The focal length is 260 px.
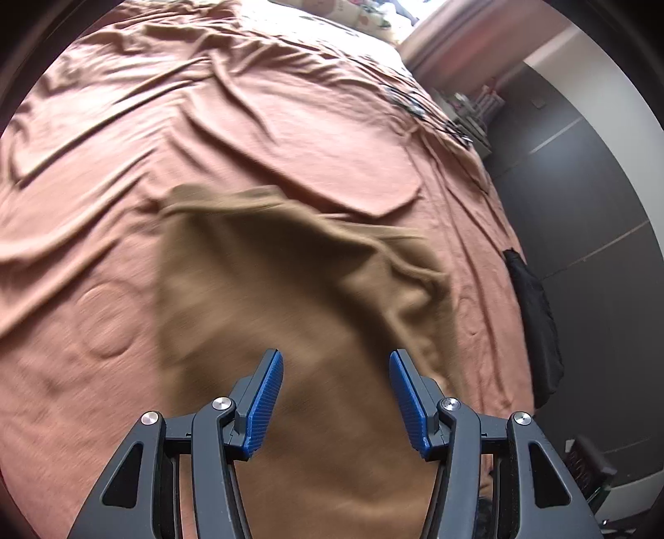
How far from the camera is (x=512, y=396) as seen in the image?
1.054ft

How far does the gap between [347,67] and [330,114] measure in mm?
189

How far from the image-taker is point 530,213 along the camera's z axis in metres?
1.130

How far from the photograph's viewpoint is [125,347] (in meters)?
0.127

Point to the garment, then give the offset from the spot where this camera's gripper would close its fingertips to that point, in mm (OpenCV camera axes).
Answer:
(291, 332), offset (-28, -4, 41)

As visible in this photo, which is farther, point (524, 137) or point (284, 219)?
point (524, 137)

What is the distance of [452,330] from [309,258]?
0.531ft

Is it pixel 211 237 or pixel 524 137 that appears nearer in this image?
pixel 211 237

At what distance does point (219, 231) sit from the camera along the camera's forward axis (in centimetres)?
15.9

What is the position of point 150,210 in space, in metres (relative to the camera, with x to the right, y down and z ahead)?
(-0.151, -0.064, 0.165)

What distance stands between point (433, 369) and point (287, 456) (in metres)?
0.153

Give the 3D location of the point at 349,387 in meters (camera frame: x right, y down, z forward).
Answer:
(0.012, 0.073, 0.177)

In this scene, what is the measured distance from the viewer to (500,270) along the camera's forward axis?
1.440 ft

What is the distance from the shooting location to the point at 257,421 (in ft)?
0.248

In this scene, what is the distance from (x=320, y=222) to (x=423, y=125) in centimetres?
46.6

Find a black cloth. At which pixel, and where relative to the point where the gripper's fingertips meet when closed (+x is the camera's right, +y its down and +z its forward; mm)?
(535, 328), offset (434, 52, 285)

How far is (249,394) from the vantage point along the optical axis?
0.081 metres

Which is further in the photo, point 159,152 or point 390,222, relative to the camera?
point 390,222

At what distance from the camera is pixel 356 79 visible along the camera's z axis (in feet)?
1.288
